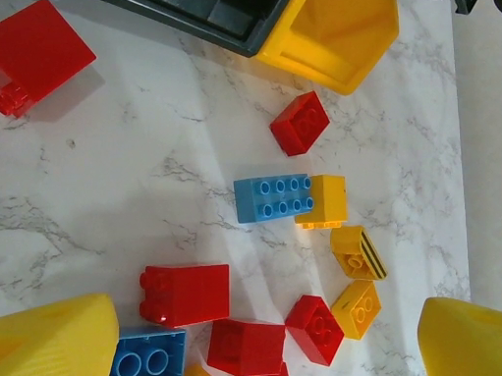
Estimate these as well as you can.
Prompt: If the blue brick at (x=272, y=197) tows the red brick at (x=25, y=55) behind it, which way is the pair heading in the image, right or left?
Response: Right.

Prompt: In standard pixel coordinates, does the red brick at (x=25, y=55) have a smaller x-coordinate than the blue brick at (x=272, y=197)?
Response: Yes.

Prompt: Would the blue brick at (x=272, y=197) need a longer hook than the red brick at (x=25, y=55) to pull it in to the camera?
Response: Yes.

